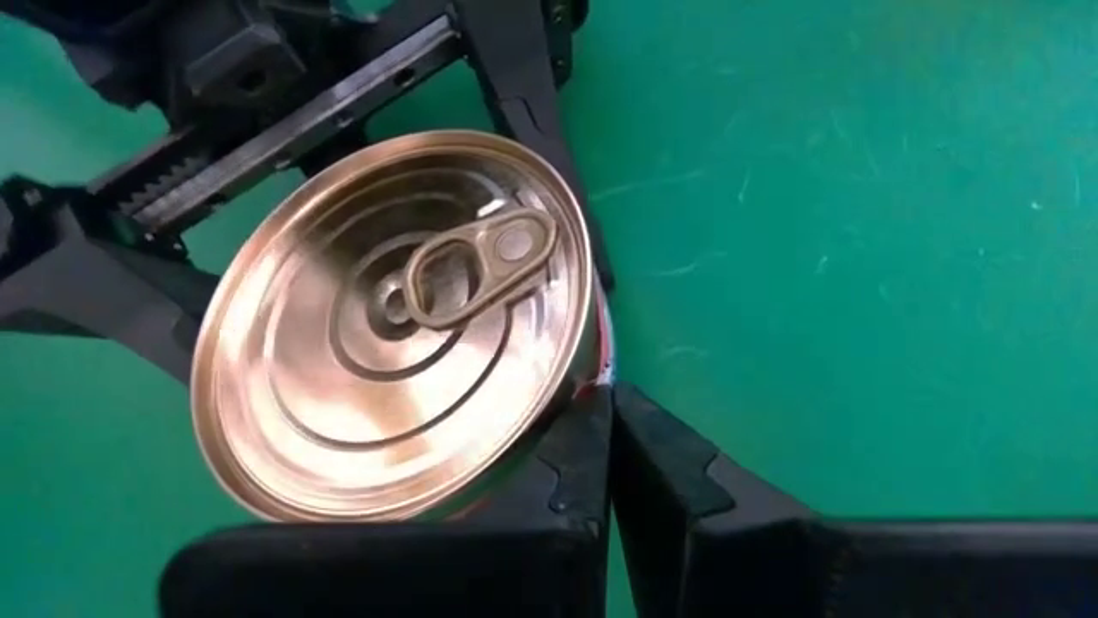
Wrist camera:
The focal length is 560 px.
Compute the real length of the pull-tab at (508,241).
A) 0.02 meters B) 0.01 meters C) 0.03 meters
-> C) 0.03 meters
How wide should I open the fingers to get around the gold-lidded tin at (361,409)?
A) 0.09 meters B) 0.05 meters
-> A) 0.09 meters
